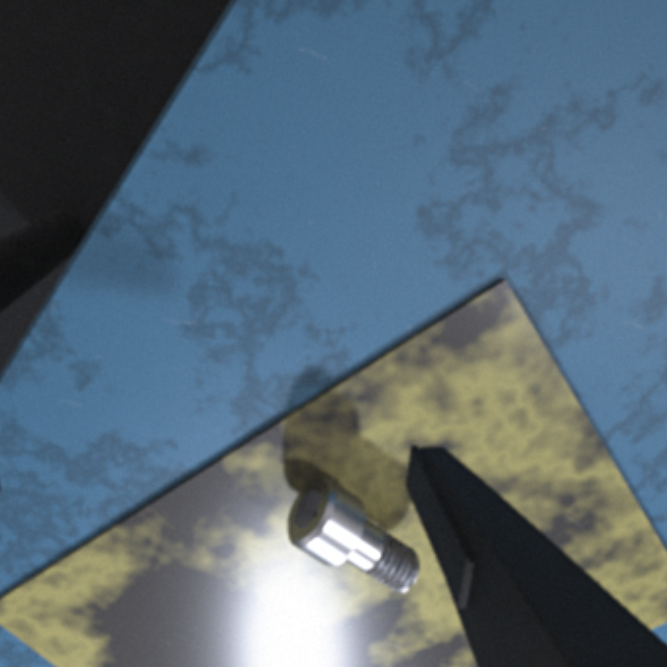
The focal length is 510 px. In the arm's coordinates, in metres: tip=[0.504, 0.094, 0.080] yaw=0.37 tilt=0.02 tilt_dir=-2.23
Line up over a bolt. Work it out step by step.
Bolt: at (348, 536)
Where the gripper would land: (224, 326)
Offset right in the image: about 0.050 m
Offset up in the image: about -0.077 m
Image right, in the arm's axes = (cos(yaw), sin(yaw)) = (cos(0.37), sin(0.37)) = (0.932, 0.362)
Image up, in the arm's axes = (-sin(yaw), cos(yaw)) = (-0.362, 0.932)
Move = offset right * image right + offset up * image up = 0.050 * (0.932, 0.362) + (-0.077) * (-0.362, 0.932) = (0.074, -0.054) m
New position = tip + move = (0.504, 0.094) + (0.074, -0.054) = (0.578, 0.040) m
Distance to move = sqrt(0.074^2 + (-0.054)^2) = 0.092 m
Lined up already (within 0.02 m)? 0.092 >= 0.02, so no
